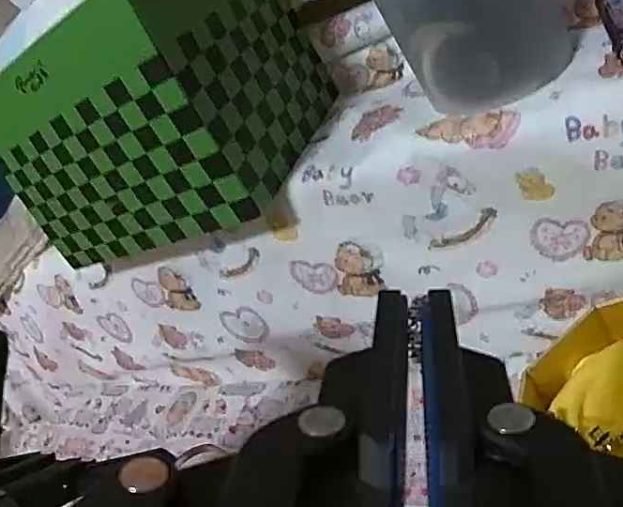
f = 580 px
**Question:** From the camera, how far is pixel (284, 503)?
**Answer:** The depth is 0.069 meters.

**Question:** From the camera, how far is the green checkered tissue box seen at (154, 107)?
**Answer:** The depth is 0.252 meters.

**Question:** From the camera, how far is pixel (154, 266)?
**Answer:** The depth is 0.363 meters.

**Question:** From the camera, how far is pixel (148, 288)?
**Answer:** The depth is 0.380 meters.

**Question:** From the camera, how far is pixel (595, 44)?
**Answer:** The depth is 0.235 meters.

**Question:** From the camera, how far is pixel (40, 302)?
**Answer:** The depth is 0.461 meters.

